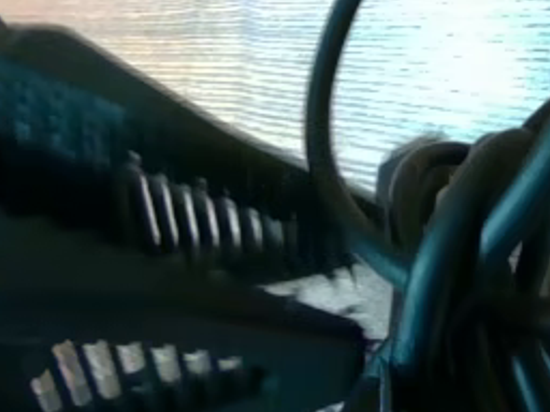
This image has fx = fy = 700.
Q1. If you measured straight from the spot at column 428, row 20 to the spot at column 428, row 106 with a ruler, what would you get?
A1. 1.1 inches

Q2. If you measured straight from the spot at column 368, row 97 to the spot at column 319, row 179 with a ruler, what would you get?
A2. 4.3 inches

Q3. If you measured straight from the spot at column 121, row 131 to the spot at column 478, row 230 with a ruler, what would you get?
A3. 2.7 inches

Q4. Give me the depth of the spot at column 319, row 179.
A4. 5.2 inches

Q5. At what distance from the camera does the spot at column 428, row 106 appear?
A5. 8.4 inches

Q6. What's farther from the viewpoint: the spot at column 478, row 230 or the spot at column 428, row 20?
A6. the spot at column 428, row 20

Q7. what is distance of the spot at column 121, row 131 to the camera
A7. 5.2 inches

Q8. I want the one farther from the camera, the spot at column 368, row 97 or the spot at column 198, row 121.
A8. the spot at column 368, row 97

